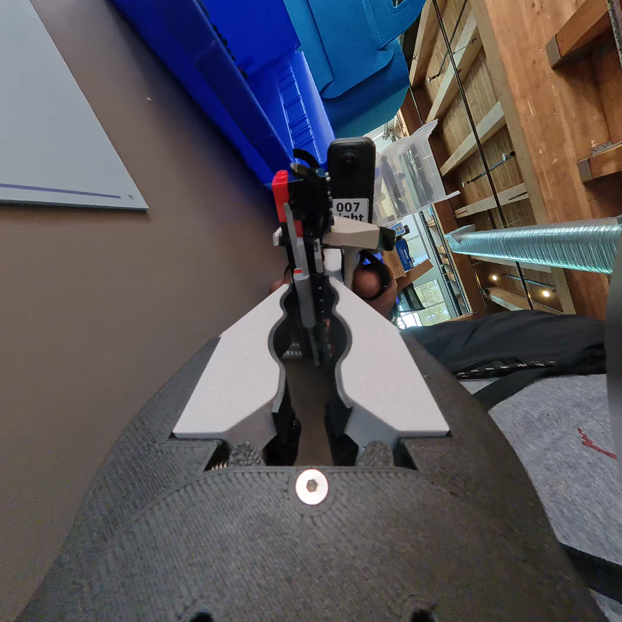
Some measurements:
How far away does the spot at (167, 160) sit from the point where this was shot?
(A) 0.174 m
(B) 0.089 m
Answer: A
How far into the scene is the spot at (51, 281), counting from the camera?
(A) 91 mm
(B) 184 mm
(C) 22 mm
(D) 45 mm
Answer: A
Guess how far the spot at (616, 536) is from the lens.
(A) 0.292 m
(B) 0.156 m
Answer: B
